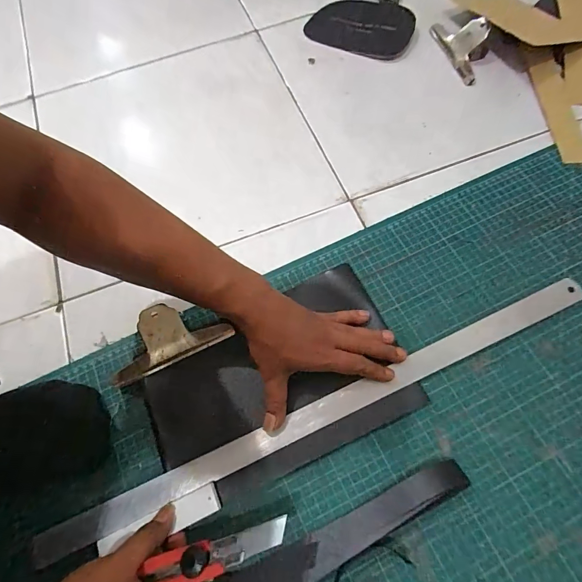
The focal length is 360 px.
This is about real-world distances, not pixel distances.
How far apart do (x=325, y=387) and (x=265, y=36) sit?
2.060ft

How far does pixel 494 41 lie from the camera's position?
57.1 centimetres

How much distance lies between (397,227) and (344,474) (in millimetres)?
300

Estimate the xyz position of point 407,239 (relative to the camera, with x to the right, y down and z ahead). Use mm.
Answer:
(150, -65, 467)

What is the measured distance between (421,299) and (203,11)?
1.10 meters

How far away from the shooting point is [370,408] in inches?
15.12

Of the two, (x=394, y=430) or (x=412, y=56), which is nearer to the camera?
(x=394, y=430)

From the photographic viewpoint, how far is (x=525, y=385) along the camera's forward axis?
39.1 centimetres

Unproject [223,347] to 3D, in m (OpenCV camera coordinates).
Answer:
(-0.076, 0.064, 0.411)

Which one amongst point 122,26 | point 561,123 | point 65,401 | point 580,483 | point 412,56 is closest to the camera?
point 580,483

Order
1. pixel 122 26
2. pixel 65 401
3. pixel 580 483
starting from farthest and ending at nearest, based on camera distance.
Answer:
1. pixel 122 26
2. pixel 65 401
3. pixel 580 483

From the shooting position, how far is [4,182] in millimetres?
263

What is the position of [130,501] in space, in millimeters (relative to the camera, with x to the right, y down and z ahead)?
(-159, 208, 360)

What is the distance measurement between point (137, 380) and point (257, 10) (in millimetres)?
919

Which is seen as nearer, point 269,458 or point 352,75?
point 269,458

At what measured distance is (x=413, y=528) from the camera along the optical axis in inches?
13.62

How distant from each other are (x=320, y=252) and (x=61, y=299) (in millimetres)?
334

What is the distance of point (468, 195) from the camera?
0.49 meters

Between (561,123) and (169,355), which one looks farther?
(561,123)

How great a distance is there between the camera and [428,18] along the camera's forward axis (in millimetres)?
612

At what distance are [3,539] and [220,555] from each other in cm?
22.2

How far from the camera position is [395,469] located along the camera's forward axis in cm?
36.4

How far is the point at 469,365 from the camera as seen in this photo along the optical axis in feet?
1.32
